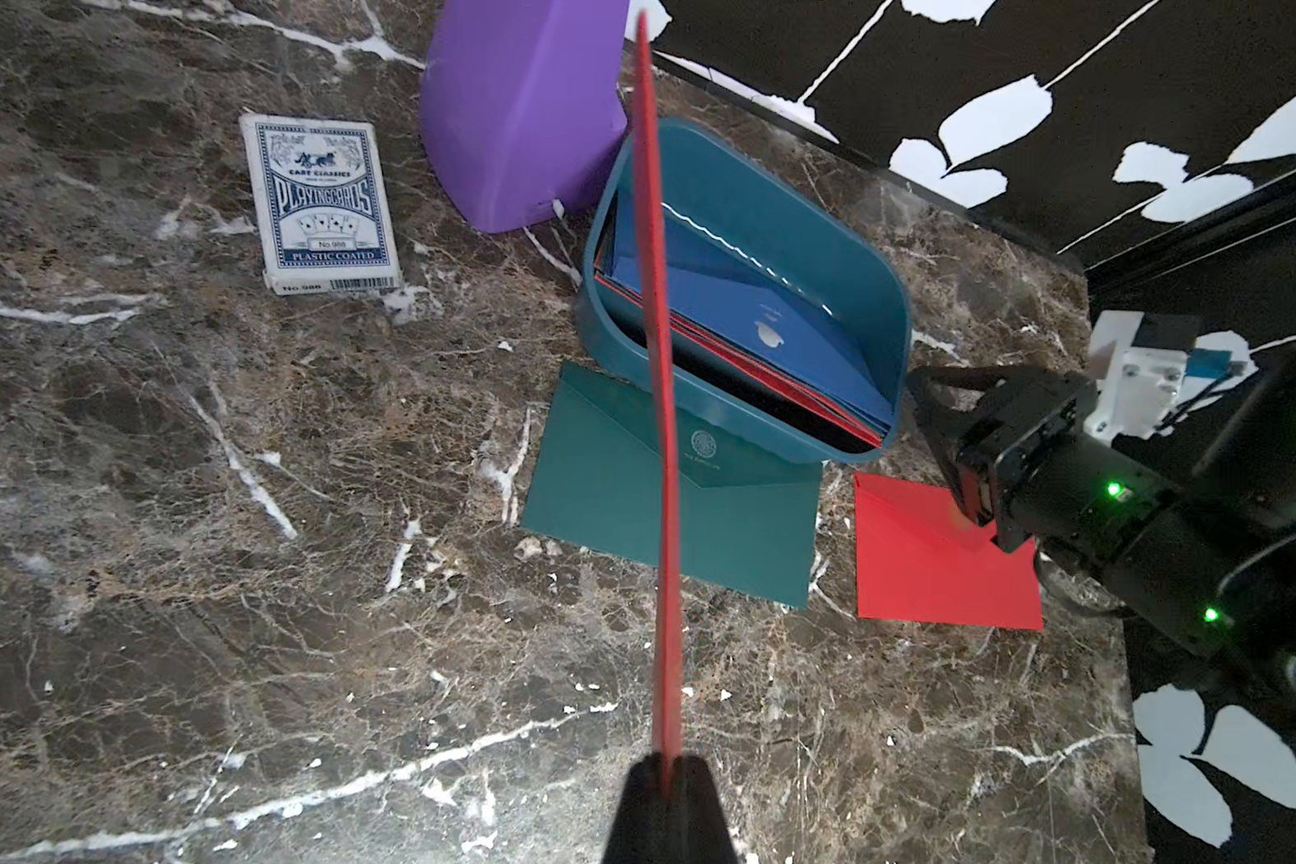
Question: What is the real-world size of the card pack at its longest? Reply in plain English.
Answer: From one end to the other, the card pack is roughly 9.5 cm.

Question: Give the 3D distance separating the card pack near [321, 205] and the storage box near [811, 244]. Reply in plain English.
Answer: The 3D distance between the card pack and the storage box comes to 32.2 cm.

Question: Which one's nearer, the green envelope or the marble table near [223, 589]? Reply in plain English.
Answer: The green envelope and the marble table differ in depth, and the closer of them is the marble table.

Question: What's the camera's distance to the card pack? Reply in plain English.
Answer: Relative to the camera, the card pack sits at a depth of 31.0 cm.

